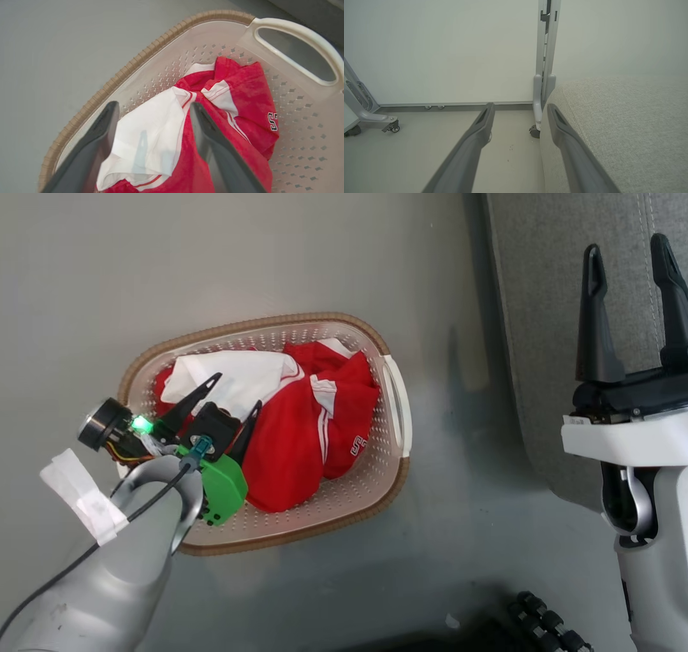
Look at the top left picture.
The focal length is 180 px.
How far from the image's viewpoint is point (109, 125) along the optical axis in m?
0.084

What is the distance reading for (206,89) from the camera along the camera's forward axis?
251 millimetres

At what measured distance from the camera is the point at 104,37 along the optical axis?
0.369 meters

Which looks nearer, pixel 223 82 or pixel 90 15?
pixel 223 82

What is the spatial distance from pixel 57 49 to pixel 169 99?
296 mm

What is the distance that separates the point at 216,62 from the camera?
27.1 cm

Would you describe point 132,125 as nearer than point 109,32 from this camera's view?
Yes

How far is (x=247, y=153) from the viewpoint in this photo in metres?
0.237

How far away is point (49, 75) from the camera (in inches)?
13.22

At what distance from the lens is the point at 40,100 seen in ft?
1.047

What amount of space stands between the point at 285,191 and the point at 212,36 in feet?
0.712

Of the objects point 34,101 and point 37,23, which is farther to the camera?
point 37,23

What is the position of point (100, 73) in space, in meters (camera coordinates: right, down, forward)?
(-0.144, -0.048, 0.343)

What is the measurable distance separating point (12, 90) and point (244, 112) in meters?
0.435

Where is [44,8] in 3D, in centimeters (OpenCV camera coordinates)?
(-30.4, -21.2, 38.4)

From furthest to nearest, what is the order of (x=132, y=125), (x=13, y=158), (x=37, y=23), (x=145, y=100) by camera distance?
(x=37, y=23) → (x=13, y=158) → (x=145, y=100) → (x=132, y=125)

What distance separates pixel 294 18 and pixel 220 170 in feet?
1.436

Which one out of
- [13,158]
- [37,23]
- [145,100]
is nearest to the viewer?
[145,100]

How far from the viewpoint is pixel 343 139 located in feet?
0.657

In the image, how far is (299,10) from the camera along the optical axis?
338 millimetres

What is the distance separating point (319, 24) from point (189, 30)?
0.275 meters

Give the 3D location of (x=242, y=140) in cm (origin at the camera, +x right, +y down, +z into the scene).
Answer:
(9.3, 5.9, 24.6)

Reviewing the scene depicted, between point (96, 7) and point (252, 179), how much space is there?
1.476 feet
